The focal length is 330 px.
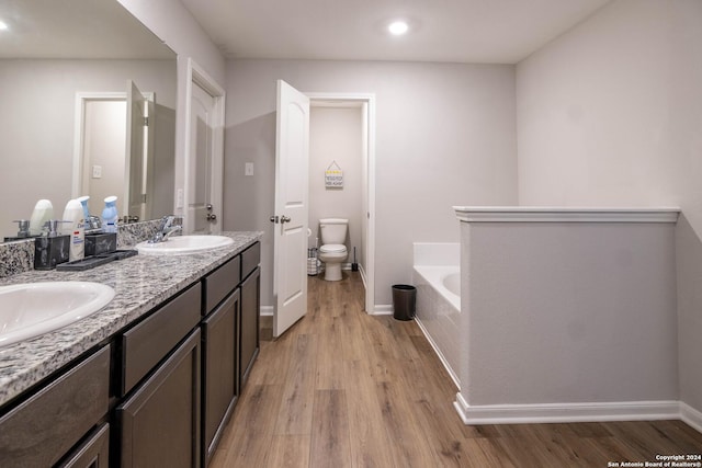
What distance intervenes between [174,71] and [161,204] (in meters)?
0.82

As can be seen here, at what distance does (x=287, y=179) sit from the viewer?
264 cm

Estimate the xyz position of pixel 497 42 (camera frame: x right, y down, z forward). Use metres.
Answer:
(1.19, -1.56, 2.67)

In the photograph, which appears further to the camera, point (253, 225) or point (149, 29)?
point (253, 225)

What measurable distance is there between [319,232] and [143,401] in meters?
4.28

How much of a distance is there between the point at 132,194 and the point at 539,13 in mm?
2797

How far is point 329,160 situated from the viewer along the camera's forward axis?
506cm

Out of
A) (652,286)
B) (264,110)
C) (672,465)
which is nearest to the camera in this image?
(672,465)

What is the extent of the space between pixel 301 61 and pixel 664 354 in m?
3.25

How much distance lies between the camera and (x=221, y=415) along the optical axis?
140cm

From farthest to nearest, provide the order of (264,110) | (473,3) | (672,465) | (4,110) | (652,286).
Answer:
(264,110) → (473,3) → (652,286) → (672,465) → (4,110)

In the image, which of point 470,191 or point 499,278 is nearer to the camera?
point 499,278

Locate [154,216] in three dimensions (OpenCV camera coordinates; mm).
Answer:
(-1124, -100, 1878)

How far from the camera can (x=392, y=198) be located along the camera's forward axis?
10.0 ft

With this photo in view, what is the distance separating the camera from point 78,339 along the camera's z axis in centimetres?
56

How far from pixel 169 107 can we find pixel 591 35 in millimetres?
2796

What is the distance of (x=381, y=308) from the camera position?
10.1ft

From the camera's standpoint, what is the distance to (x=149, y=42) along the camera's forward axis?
68.0 inches

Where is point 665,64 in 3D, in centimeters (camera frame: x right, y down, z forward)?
(166, -90, 173)

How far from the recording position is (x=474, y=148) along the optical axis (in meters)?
3.10

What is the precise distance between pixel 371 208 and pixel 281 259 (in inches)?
37.8

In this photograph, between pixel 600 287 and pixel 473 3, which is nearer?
pixel 600 287

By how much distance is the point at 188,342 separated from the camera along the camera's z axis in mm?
1041
